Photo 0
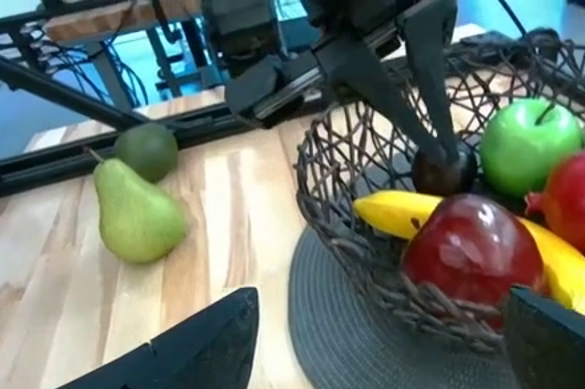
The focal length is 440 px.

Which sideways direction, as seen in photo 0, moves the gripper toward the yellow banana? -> Right.
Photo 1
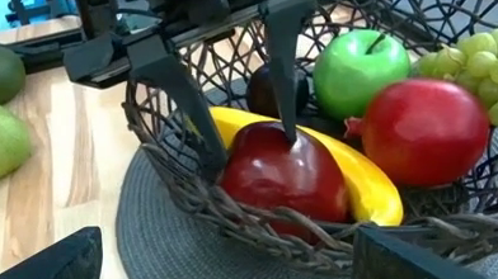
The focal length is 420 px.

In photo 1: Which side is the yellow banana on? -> Right.
